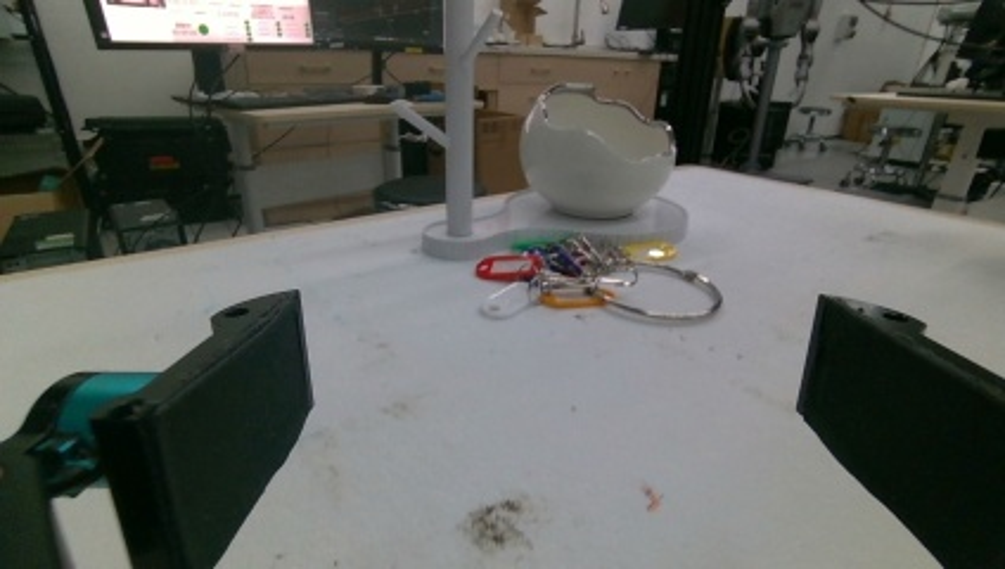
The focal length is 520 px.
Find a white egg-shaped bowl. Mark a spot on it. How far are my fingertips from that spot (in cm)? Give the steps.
Where the fingertips would meet: at (546, 318), depth ≈ 11.4 cm
White egg-shaped bowl: at (598, 152), depth ≈ 39.9 cm
Forward = object depth − fingertip depth = 39.9 − 11.4 = 28.5 cm
Right of the fingertips ≈ 6.5 cm
Down from the fingertips ≈ -11.0 cm
Total distance = √(forward² + right² + down²) = √(28.5² + 6.5² + (-11.0)²) = 31.2 cm
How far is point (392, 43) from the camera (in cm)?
185.8
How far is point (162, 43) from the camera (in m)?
1.365
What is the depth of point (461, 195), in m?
0.388
